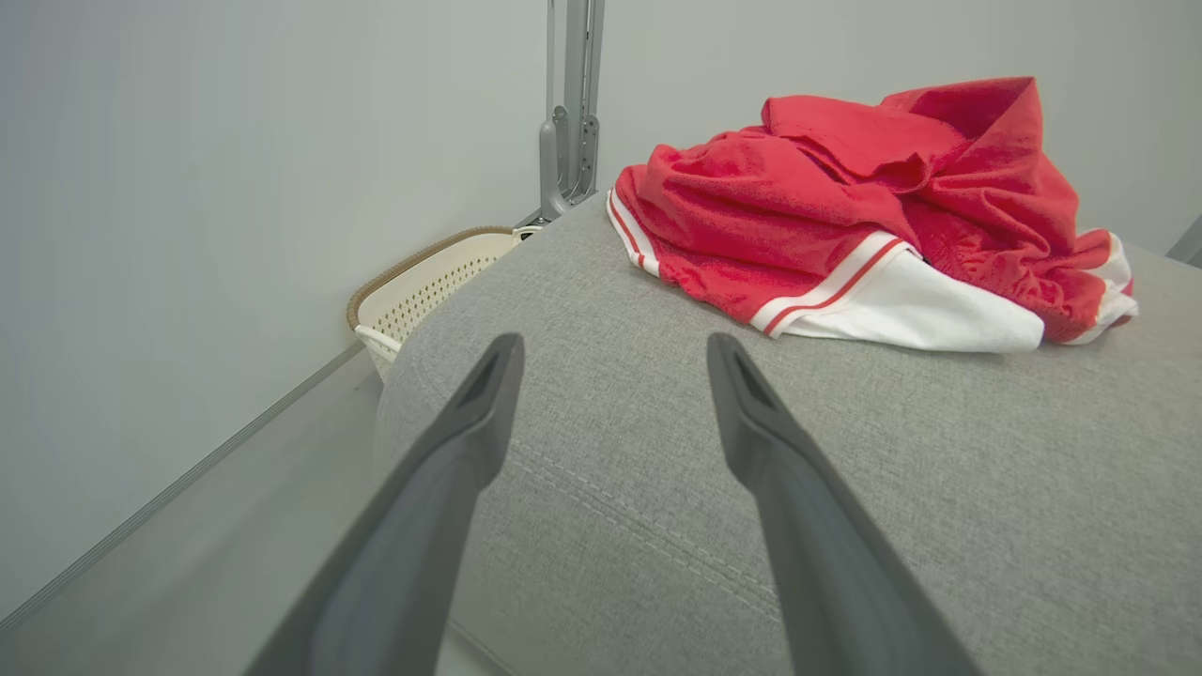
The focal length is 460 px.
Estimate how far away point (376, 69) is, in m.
0.51
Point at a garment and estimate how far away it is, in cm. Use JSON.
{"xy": [846, 206], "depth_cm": 23.4}
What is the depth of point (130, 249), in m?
0.35
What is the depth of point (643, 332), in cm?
25.0
